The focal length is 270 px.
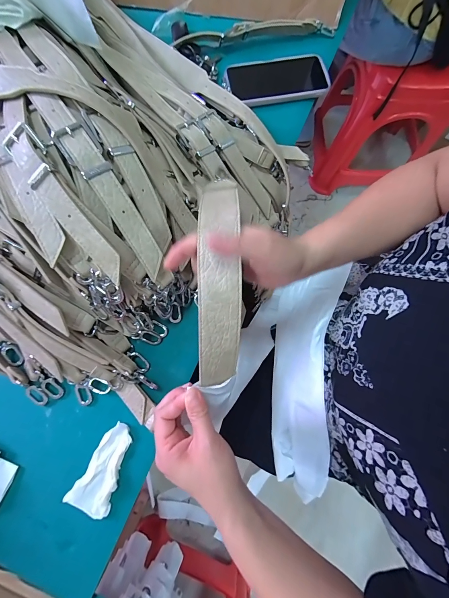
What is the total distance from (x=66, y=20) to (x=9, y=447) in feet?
1.836

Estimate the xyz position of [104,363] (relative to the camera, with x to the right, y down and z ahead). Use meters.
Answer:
(-0.137, 0.071, 0.310)

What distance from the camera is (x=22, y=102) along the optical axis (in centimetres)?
24.3

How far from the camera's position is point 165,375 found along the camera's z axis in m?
0.357

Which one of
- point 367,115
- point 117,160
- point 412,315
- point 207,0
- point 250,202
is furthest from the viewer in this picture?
point 367,115

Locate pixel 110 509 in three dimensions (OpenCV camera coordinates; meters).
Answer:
(-0.131, 0.240, 0.328)

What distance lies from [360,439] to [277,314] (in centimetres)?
26.9

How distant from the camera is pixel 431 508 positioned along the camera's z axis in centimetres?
18.5

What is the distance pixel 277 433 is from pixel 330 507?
0.916 metres

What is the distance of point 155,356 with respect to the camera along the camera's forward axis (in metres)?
0.361

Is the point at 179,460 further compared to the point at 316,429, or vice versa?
the point at 316,429

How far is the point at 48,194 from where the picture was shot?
228 mm

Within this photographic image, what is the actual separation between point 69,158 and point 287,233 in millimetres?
302

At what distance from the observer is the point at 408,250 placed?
25.1 cm

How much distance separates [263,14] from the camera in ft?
1.575

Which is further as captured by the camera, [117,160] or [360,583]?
[360,583]

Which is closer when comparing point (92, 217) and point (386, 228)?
point (92, 217)

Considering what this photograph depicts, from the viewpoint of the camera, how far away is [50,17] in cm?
34.2

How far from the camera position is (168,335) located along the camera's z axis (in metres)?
0.366

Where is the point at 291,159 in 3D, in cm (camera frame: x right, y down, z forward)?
(10.3, -21.9, 40.7)

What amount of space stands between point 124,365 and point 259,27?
58.5cm

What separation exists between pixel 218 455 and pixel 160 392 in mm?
115

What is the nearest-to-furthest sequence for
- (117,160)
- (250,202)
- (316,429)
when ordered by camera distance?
(117,160)
(250,202)
(316,429)
